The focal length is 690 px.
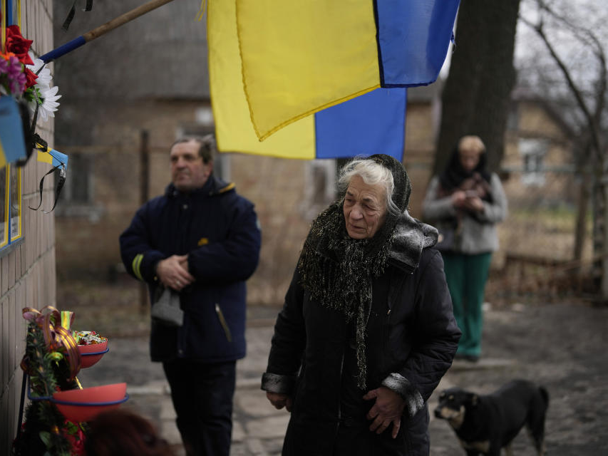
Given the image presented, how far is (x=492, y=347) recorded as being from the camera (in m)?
7.57

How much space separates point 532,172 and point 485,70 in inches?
125

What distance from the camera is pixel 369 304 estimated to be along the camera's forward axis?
269 cm

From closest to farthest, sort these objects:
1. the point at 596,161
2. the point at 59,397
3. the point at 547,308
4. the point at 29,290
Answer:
the point at 59,397 < the point at 29,290 < the point at 547,308 < the point at 596,161

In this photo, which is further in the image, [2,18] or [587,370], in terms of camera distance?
[587,370]

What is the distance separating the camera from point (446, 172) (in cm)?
656

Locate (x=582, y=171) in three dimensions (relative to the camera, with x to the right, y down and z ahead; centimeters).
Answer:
(405, -82, 998)

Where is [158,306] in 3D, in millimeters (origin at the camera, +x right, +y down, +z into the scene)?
(-818, 439, 3869)

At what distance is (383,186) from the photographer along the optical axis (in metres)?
2.74

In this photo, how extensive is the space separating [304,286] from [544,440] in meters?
2.87

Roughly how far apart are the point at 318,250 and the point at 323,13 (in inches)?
39.5

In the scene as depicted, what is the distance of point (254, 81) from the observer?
2936 mm

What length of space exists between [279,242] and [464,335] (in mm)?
3304

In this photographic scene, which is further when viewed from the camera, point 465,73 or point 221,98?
point 465,73

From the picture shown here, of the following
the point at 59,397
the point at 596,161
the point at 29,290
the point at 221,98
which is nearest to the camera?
the point at 59,397

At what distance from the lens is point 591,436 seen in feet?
16.0

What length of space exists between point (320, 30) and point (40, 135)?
4.48 feet

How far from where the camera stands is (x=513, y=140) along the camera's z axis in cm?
1577

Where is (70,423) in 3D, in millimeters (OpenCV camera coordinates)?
(-730, 611, 2148)

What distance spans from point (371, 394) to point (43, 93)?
1.64 meters

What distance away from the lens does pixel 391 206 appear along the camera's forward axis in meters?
2.76

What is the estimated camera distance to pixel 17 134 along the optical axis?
1.66 m

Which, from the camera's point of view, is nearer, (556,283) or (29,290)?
(29,290)
